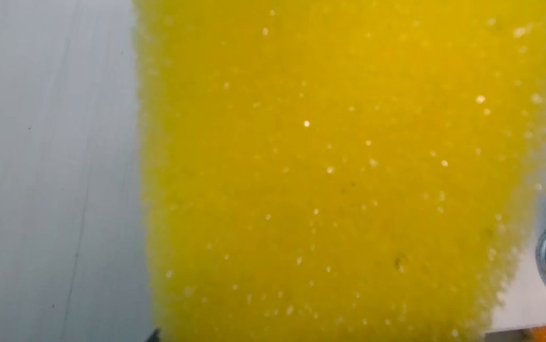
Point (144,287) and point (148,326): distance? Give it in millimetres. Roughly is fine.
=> The direct distance between point (144,287) and point (148,326) works out to 14 millimeters.
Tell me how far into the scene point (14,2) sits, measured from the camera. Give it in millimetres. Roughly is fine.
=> Measured from the camera, point (14,2) is 207 millimeters away.
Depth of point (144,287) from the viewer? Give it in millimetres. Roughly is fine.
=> The distance between the lens and point (144,287) is 162 millimeters.
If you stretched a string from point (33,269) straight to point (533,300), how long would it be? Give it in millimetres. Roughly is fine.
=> Straight-line distance, point (33,269) to point (533,300): 209 millimeters.
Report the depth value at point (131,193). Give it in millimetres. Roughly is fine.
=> From where the picture was taken, point (131,193) is about 173 millimeters away.
